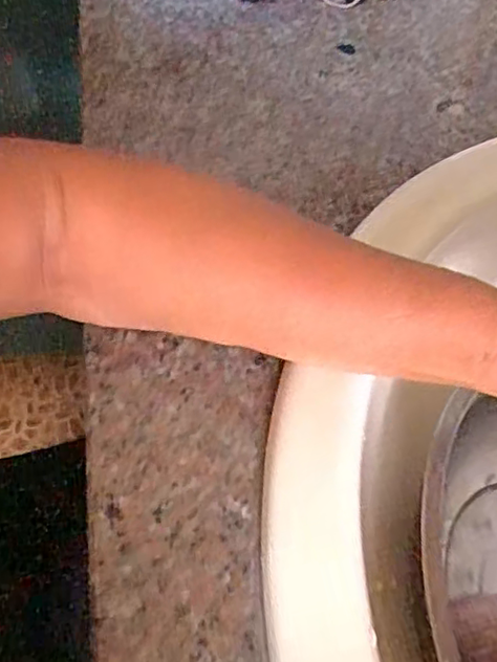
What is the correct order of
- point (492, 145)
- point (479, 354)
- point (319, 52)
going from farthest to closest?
point (319, 52) > point (492, 145) > point (479, 354)

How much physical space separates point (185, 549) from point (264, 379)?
83 millimetres

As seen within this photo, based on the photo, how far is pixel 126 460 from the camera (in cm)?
29.2

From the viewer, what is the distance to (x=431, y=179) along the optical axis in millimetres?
372

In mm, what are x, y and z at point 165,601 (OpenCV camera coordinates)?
(-32, 104, 265)

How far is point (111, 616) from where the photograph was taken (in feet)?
0.86

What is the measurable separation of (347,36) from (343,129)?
103 millimetres

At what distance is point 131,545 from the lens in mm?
275

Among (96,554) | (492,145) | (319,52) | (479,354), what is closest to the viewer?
(479,354)

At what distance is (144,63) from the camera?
427 mm

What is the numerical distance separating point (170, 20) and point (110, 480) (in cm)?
34.0

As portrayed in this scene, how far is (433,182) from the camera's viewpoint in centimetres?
37.0

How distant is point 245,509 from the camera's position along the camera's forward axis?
0.28m

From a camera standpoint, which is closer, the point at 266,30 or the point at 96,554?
the point at 96,554

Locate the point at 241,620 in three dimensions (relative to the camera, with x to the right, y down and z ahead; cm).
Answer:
(-0.3, 11.0, 26.3)

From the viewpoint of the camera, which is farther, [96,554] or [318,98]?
[318,98]

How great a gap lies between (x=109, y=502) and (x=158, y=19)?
349 mm

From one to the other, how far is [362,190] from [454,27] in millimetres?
189

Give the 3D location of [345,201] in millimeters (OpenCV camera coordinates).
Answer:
(58, -78, 379)

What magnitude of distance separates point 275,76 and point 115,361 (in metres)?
0.23

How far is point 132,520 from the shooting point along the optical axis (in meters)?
0.28

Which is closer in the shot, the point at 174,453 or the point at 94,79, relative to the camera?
the point at 174,453

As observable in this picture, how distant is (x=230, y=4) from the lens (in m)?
0.46
